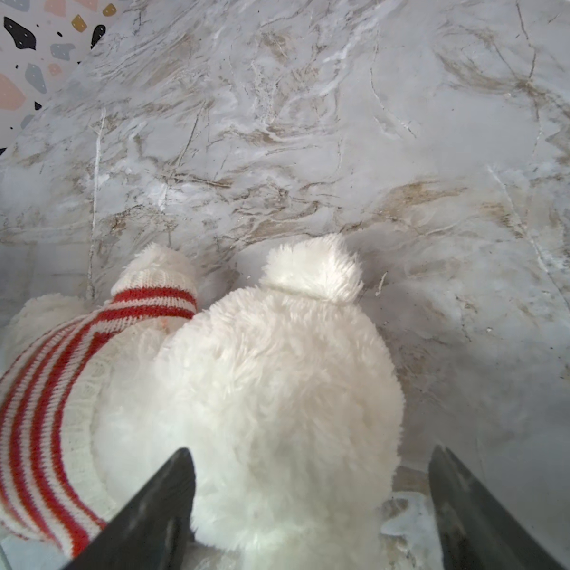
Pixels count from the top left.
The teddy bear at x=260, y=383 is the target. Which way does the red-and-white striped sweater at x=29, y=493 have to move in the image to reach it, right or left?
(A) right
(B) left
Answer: (A)
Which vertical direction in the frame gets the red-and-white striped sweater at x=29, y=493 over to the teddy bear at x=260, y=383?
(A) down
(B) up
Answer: (B)
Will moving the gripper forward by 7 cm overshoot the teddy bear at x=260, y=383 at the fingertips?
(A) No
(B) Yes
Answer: (B)
